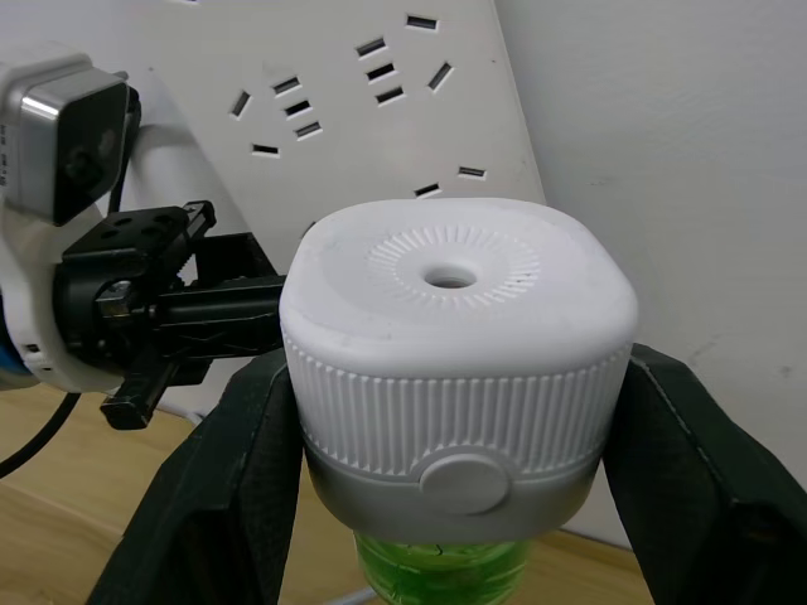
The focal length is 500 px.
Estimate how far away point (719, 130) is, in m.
0.15
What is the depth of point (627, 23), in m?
0.14
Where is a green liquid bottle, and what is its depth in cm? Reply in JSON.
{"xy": [441, 572], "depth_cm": 8.8}
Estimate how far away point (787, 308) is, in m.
0.18
